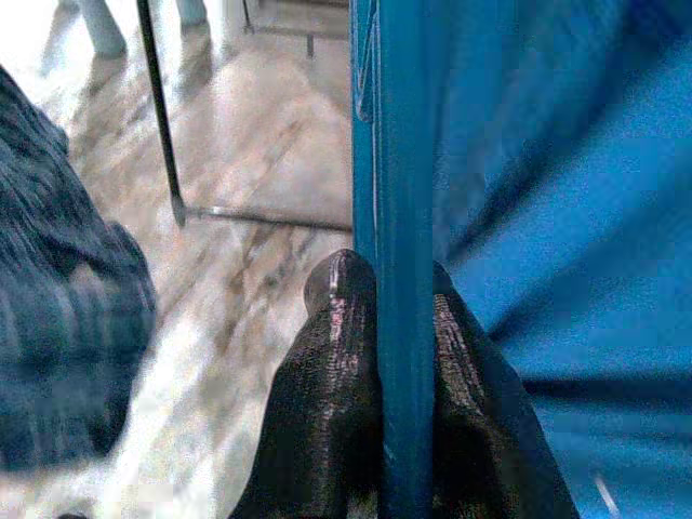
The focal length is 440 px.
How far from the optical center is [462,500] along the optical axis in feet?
0.181

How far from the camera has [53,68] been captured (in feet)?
3.409

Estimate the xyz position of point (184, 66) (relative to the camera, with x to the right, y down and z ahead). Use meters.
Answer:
(-0.394, -0.458, 1.060)

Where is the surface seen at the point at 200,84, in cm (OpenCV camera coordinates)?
(-34.5, -40.3, 103.5)

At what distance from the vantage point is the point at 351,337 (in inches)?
2.58

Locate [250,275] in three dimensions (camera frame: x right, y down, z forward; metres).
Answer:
(-0.181, 0.038, 0.826)

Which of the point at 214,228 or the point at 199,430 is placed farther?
the point at 214,228

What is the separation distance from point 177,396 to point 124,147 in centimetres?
55.6

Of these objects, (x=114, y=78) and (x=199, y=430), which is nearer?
(x=199, y=430)

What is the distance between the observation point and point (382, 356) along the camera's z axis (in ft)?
0.198

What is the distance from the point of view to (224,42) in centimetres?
110.2

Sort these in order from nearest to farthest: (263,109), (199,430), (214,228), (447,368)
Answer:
(447,368) < (199,430) < (214,228) < (263,109)

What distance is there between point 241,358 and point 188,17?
90.5cm

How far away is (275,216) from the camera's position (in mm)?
880

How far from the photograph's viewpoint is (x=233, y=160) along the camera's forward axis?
94.3cm

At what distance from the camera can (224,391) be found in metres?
0.727

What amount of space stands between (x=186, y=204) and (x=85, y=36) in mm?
593

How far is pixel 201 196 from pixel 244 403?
42.5cm

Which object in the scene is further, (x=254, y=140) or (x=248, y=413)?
(x=254, y=140)

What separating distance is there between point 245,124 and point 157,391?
589mm

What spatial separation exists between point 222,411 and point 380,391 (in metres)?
0.723

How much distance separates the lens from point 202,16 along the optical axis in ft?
3.730

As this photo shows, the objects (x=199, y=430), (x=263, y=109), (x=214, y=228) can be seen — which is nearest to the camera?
(x=199, y=430)
